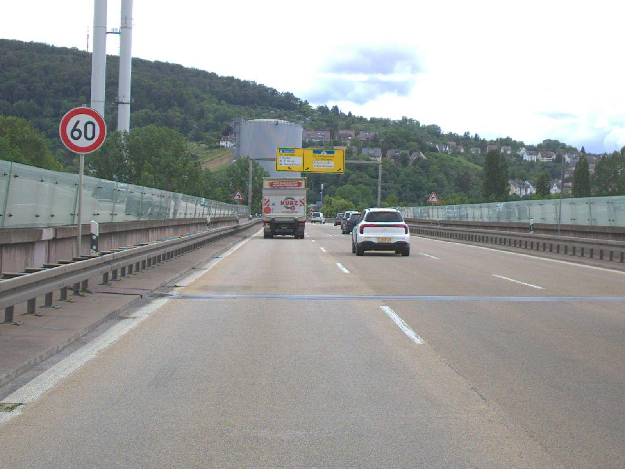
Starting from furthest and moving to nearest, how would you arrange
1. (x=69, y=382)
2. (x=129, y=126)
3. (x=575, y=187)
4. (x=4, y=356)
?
1. (x=575, y=187)
2. (x=129, y=126)
3. (x=4, y=356)
4. (x=69, y=382)

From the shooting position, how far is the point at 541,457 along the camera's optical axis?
27.7ft

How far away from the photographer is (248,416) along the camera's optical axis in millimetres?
10053

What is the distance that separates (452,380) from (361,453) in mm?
3738

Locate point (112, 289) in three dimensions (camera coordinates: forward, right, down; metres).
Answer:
(23.20, -3.47, 0.95)

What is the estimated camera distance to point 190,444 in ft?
29.1

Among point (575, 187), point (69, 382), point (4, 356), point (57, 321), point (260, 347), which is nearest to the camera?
point (69, 382)

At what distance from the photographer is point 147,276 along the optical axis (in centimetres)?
2780

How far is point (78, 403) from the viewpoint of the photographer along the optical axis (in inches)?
418

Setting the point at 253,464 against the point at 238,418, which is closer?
the point at 253,464

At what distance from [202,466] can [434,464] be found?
1.44 m

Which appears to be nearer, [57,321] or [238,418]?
[238,418]

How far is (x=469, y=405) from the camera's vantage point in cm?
1077

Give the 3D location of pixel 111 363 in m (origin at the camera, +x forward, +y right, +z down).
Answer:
(13.35, -2.01, 1.28)

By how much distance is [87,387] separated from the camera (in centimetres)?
1160

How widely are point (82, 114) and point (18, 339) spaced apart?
7450 millimetres

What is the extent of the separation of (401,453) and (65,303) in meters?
11.7

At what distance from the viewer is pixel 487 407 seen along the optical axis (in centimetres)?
1064

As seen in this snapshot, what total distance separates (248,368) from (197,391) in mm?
1805

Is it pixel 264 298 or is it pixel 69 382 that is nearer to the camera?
pixel 69 382

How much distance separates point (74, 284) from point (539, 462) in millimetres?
10271

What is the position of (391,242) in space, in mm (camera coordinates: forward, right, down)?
(45358, 2665, 261)

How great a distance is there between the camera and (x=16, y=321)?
52.6ft
